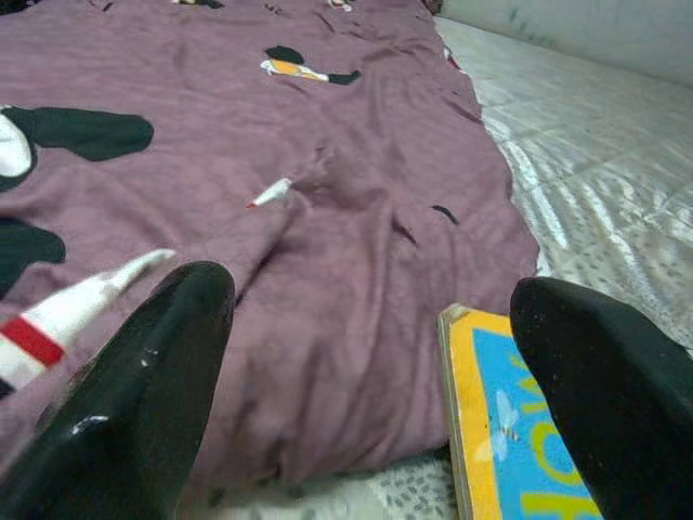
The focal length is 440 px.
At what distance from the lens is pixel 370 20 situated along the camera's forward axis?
882 mm

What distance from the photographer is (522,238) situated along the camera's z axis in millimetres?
359

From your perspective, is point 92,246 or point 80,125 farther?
point 80,125

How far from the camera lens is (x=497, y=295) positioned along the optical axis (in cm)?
28.6

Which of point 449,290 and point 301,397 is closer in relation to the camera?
point 301,397

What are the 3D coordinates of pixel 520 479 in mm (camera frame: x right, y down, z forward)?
(82, 105, 209)

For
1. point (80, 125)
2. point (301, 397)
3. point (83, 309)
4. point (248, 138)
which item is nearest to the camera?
point (83, 309)

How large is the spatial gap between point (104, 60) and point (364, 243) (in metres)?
0.404

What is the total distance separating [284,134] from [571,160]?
41.9 centimetres

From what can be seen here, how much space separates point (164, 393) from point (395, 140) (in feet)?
1.421

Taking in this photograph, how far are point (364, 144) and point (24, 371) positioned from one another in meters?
0.351

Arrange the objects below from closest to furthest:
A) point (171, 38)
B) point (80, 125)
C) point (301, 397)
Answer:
point (301, 397) → point (80, 125) → point (171, 38)

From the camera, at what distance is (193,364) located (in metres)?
0.076

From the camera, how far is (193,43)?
1.868 ft

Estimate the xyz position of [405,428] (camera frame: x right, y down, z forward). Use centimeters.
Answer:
(2.8, 8.2, 21.4)

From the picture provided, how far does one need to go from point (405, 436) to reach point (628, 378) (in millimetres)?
165

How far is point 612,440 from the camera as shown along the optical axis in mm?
67

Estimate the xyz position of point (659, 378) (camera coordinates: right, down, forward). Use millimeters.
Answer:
(42, 16, 60)

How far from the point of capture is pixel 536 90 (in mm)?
865

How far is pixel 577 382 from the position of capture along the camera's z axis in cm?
7.6

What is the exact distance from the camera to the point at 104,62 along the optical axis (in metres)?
0.466

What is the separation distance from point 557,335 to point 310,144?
0.356 metres

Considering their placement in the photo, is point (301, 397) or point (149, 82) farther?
point (149, 82)
